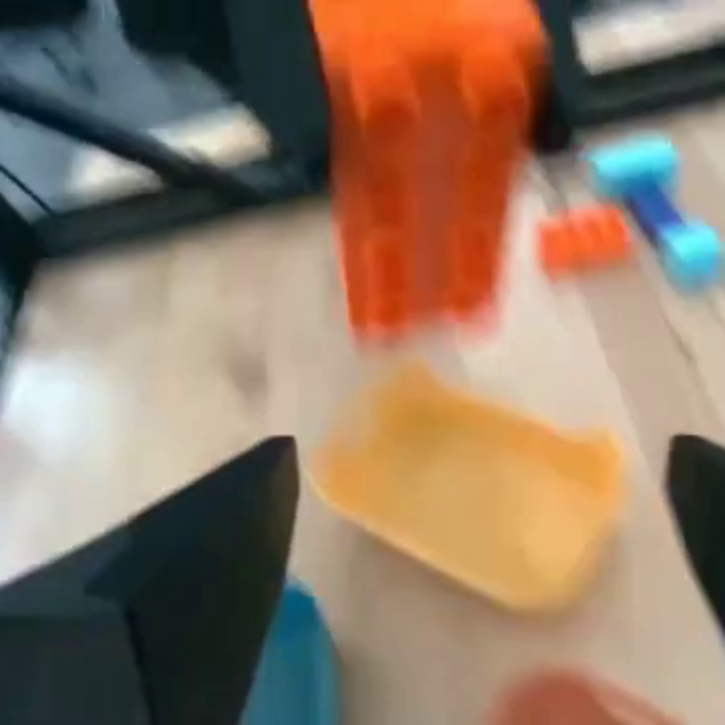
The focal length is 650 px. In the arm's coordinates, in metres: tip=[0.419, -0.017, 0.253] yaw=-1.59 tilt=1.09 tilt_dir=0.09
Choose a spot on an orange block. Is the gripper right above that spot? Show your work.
Orange block: pixel (433, 61)
Where the gripper would land: below the picture
Gap right in the picture ≈ 0.001 m
Gap up in the picture ≈ 0.030 m
Picture right, in the arm's axes = (cos(yaw), sin(yaw)) = (cos(-1.59), sin(-1.59)) = (-0.019, -1.000)
Picture up, in the arm's axes = (-sin(yaw), cos(yaw)) = (1.000, -0.019)
Move = gap right × picture right + gap up × picture up = 0.001 × (-0.019, -1.000) + 0.030 × (1.000, -0.019) = (0.030, -0.002) m
New position = tip + move = (0.419, -0.017) + (0.030, -0.002) = (0.449, -0.019) m
Length of the move = √(0.030² + (-0.002)²) = 0.030 m
Lined up (within 0.02 m)? 0.030 ≥ 0.02, so no
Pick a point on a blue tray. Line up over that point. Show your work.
Blue tray: pixel (295, 683)
Where the gripper would land: below the picture
Gap right in the picture ≈ -0.130 m
Gap up in the picture ≈ 0.035 m
Picture right, in the arm's axes = (cos(yaw), sin(yaw)) = (cos(-1.59), sin(-1.59)) = (-0.019, -1.000)
Picture up, in the arm's axes = (-sin(yaw), cos(yaw)) = (1.000, -0.019)
Move = gap right × picture right + gap up × picture up = -0.130 × (-0.019, -1.000) + 0.035 × (1.000, -0.019) = (0.037, 0.129) m
New position = tip + move = (0.419, -0.017) + (0.037, 0.129) = (0.456, 0.112) m
Length of the move = √(0.037² + 0.129²) = 0.134 m
Lined up to begin with (within 0.02 m)? 0.134 ≥ 0.02, so no
